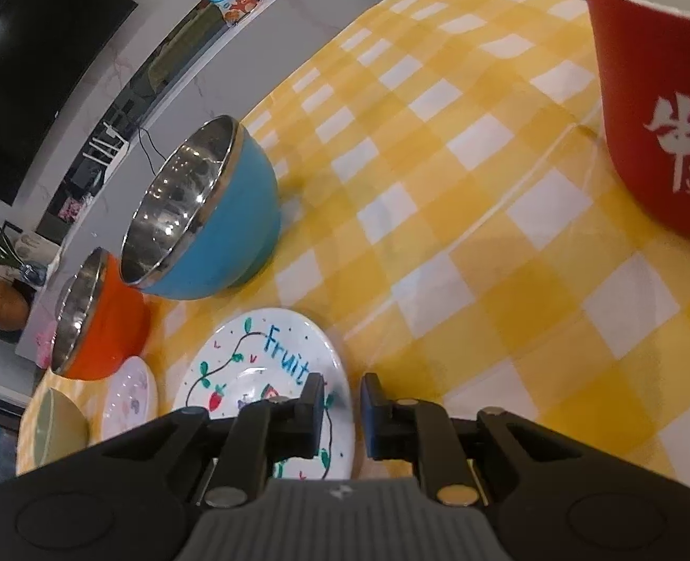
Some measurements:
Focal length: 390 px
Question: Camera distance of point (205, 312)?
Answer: 26.4 cm

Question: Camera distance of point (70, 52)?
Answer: 107.0 cm

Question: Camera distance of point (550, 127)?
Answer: 15.5 cm

